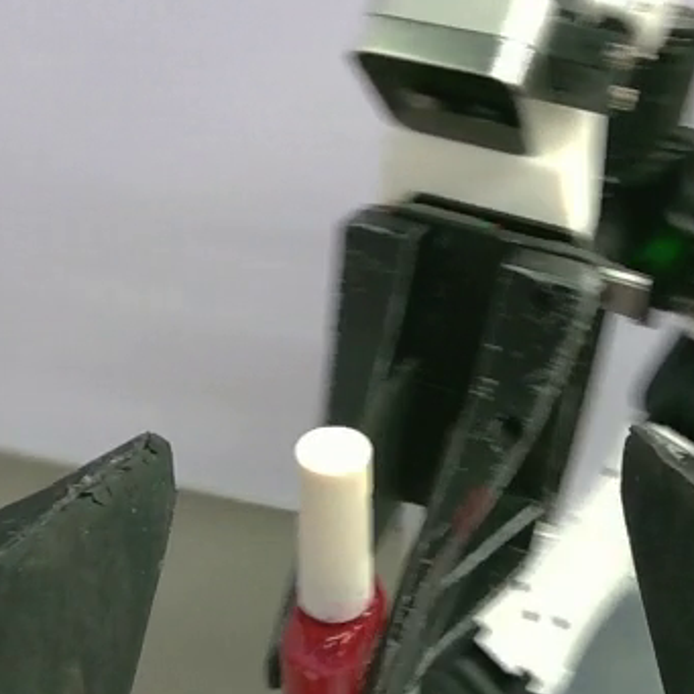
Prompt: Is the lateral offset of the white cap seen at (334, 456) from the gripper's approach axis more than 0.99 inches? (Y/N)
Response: N

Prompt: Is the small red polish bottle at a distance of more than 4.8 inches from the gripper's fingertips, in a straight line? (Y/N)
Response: N

